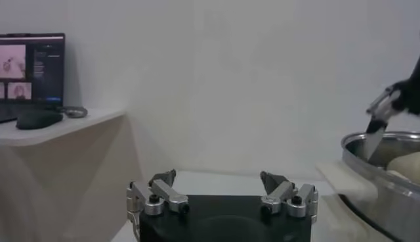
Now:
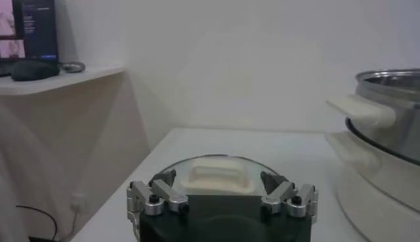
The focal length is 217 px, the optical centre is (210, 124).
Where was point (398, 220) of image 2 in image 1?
out of view
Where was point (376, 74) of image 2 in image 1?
[360, 136]
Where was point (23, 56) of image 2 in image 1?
[29, 97]
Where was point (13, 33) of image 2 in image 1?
[23, 76]
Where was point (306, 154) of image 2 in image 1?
hidden
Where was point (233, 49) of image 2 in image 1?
[229, 97]
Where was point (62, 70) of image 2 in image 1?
[65, 115]
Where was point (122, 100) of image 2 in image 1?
[121, 141]
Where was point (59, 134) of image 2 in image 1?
[56, 172]
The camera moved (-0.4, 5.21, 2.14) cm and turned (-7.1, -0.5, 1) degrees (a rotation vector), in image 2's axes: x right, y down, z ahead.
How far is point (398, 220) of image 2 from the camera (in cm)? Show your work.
Same point in image 1: out of view, so can't triangulate
Depth by eye: about 24.5 cm
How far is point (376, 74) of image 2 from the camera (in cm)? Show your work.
Same point in image 1: (360, 136)
Lens distortion: small
With the camera's turn undone = (360, 136) rotated by (7.1, 0.5, -1) degrees = (363, 106)
Disparity in y = 106 - 74 = 32 px
Pixels from centre = 106 - 124 = -18 px
Depth = (focal length * move down - pixels from centre * move ahead) / disparity = (217 * 5.21 - (-18) * 2.14) / 32 = (1130.57 - (-38.52)) / 32 = 1169.09 / 32 = 36.5 cm
